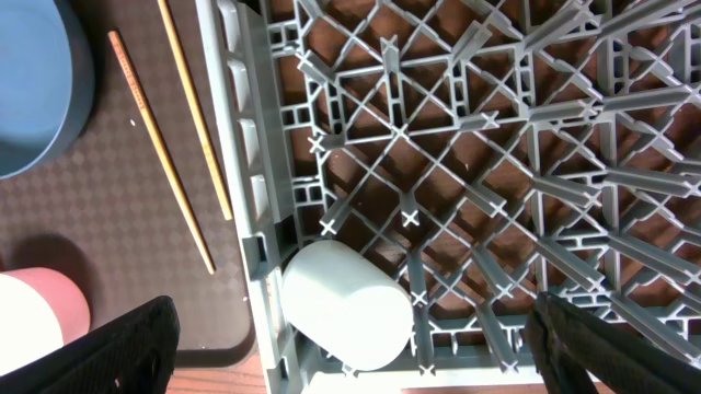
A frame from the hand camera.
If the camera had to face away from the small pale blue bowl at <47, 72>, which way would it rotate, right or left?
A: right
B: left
A
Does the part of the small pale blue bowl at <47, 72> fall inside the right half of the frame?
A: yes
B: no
B
